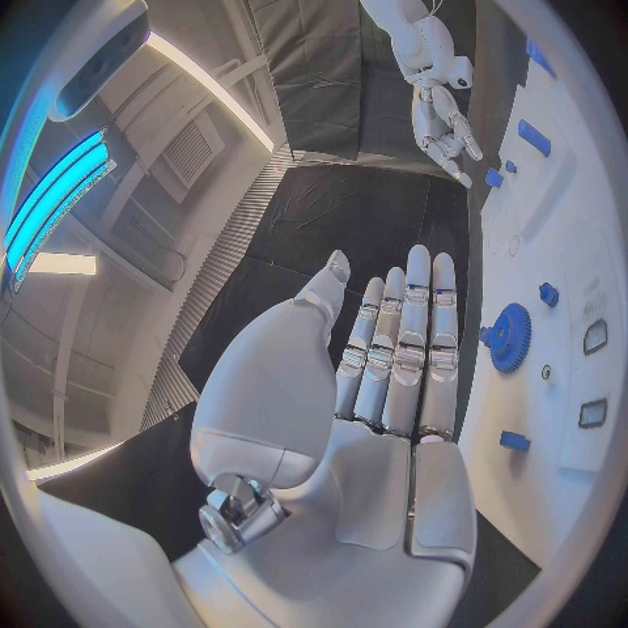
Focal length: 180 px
Tell me the distance from the camera to the surface at (177, 317).
=> 51.9in.
How much distance separates the camera from the surface at (355, 292)?
=> 30.7in.
How far away from the viewer does the surface at (393, 224) sit?
=> 31.8in.
How far away from the viewer does the surface at (370, 230) sit?
=> 33.1in.
Can you tell me which is farther away, the surface at (217, 344) or the surface at (304, 161)?
=> The surface at (304, 161).
Camera distance of the surface at (206, 253)?
=> 57.5in.
